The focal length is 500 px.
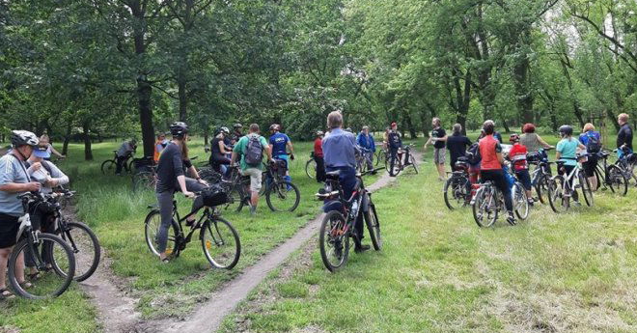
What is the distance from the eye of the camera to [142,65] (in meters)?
13.7

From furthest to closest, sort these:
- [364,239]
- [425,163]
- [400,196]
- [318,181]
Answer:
1. [425,163]
2. [318,181]
3. [400,196]
4. [364,239]

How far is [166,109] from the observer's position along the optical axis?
19.9 meters

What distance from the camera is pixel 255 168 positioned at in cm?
997

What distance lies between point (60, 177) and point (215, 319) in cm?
305

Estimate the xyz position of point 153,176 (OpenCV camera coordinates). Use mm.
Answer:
(-4548, 265, 13733)

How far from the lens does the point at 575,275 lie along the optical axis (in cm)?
573

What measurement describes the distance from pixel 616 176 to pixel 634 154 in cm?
151

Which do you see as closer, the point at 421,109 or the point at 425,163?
the point at 425,163

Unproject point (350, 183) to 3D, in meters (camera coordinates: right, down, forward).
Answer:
(0.42, 0.23, 6.52)

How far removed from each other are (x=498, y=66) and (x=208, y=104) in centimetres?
1538

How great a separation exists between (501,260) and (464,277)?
0.90 meters

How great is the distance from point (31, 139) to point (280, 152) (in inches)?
270

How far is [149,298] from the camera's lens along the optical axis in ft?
17.9

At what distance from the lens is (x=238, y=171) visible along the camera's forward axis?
10821 mm

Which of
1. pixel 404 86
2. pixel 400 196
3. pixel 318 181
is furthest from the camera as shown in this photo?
pixel 404 86

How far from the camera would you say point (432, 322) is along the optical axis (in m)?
4.52

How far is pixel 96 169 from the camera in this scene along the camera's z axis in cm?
2100

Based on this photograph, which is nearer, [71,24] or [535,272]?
[535,272]

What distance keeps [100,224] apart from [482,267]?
7.10m

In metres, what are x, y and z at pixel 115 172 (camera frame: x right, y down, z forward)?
(-7.72, 0.22, 18.88)

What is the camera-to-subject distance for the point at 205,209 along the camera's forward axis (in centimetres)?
658

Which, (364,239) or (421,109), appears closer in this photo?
(364,239)
